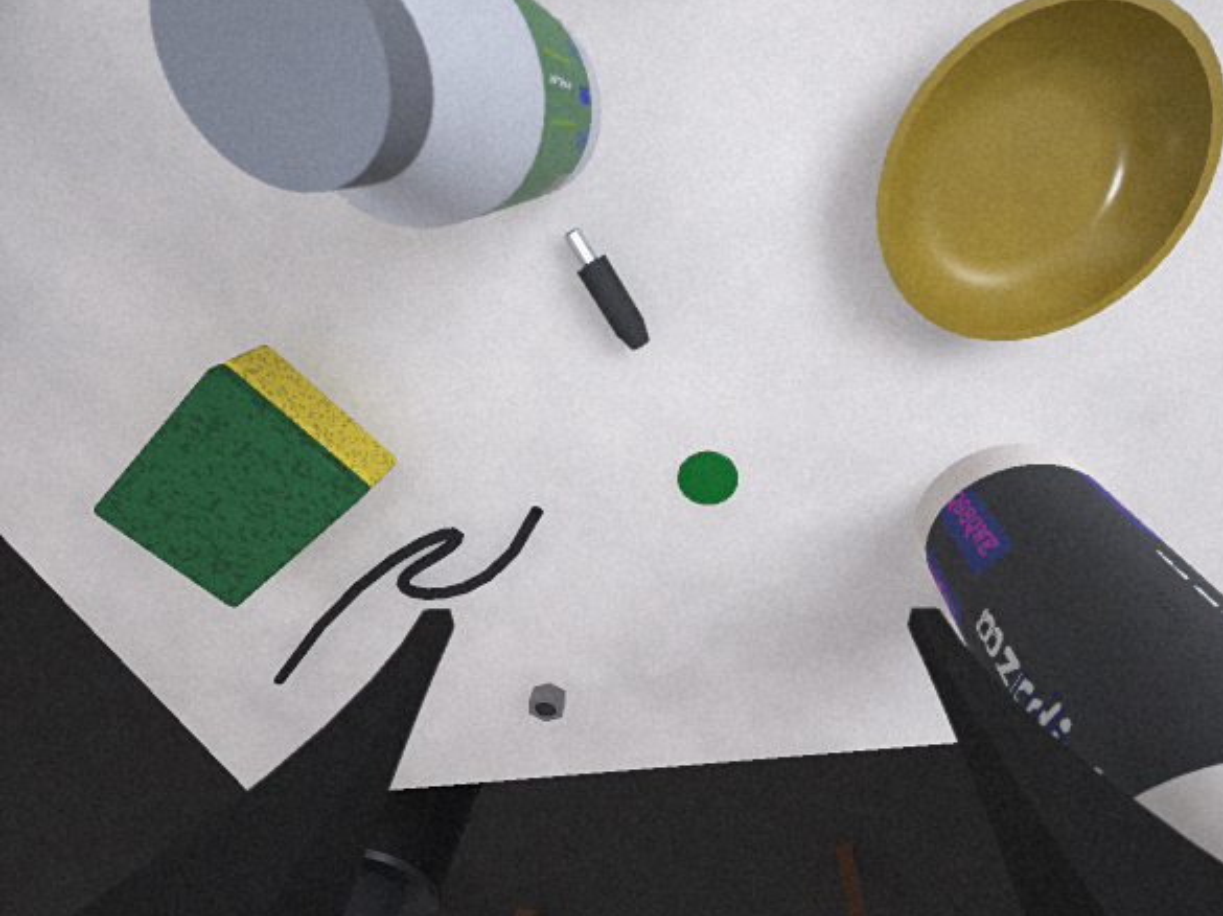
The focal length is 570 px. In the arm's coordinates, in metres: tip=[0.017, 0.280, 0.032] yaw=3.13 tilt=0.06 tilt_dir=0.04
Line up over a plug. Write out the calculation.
Plug: pixel (609, 291)
Spot straight below the gripper: (694, 421)
Offset right in the picture ≈ -0.027 m
Offset up in the picture ≈ 0.049 m
Picture right, in the arm's axes = (cos(yaw), sin(yaw)) = (cos(3.13), sin(3.13)) = (-1.000, 0.012)
Picture up, in the arm's axes = (-sin(yaw), cos(yaw)) = (-0.012, -1.000)
Move = offset right * picture right + offset up * picture up = -0.027 * (-1.000, 0.012) + 0.049 * (-0.012, -1.000) = (0.026, -0.049) m
Goal = tip + move = (0.017, 0.280) + (0.026, -0.049) = (0.043, 0.231) m
Distance to move = sqrt(0.026^2 + (-0.049)^2) = 0.055 m
Already lined up (within 0.02 m)? 0.055 >= 0.02, so no
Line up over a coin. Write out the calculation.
Coin: pixel (707, 477)
Spot straight below the gripper: (694, 421)
Offset right in the picture ≈ 0.005 m
Offset up in the picture ≈ -0.022 m
Picture right, in the arm's axes = (cos(yaw), sin(yaw)) = (cos(3.13), sin(3.13)) = (-1.000, 0.012)
Picture up, in the arm's axes = (-sin(yaw), cos(yaw)) = (-0.012, -1.000)
Move = offset right * picture right + offset up * picture up = 0.005 * (-1.000, 0.012) + (-0.022) * (-0.012, -1.000) = (-0.005, 0.022) m
Goal = tip + move = (0.017, 0.280) + (-0.005, 0.022) = (0.012, 0.302) m
Distance to move = sqrt((-0.005)^2 + 0.022^2) = 0.023 m
Already lined up (within 0.02 m)? 0.023 >= 0.02, so no
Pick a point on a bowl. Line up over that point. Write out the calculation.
Bowl: pixel (1050, 162)
Spot straight below the gripper: (694, 421)
Offset right in the picture ≈ 0.097 m
Offset up in the picture ≈ 0.082 m
Picture right, in the arm's axes = (cos(yaw), sin(yaw)) = (cos(3.13), sin(3.13)) = (-1.000, 0.012)
Picture up, in the arm's axes = (-sin(yaw), cos(yaw)) = (-0.012, -1.000)
Move = offset right * picture right + offset up * picture up = 0.097 * (-1.000, 0.012) + 0.082 * (-0.012, -1.000) = (-0.098, -0.081) m
Goal = tip + move = (0.017, 0.280) + (-0.098, -0.081) = (-0.081, 0.199) m
Distance to move = sqrt((-0.098)^2 + (-0.081)^2) = 0.127 m
Already lined up (within 0.02 m)? 0.127 >= 0.02, so no
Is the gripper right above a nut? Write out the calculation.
Nut: pixel (546, 701)
Spot straight below the gripper: (694, 421)
Offset right in the picture ≈ -0.070 m
Offset up in the picture ≈ -0.145 m
Picture right, in the arm's axes = (cos(yaw), sin(yaw)) = (cos(3.13), sin(3.13)) = (-1.000, 0.012)
Picture up, in the arm's axes = (-sin(yaw), cos(yaw)) = (-0.012, -1.000)
Move = offset right * picture right + offset up * picture up = -0.070 * (-1.000, 0.012) + (-0.145) * (-0.012, -1.000) = (0.072, 0.144) m
Goal = tip + move = (0.017, 0.280) + (0.072, 0.144) = (0.089, 0.424) m
Distance to move = sqrt(0.072^2 + 0.144^2) = 0.161 m
Lined up (within 0.02 m)? 0.161 >= 0.02, so no
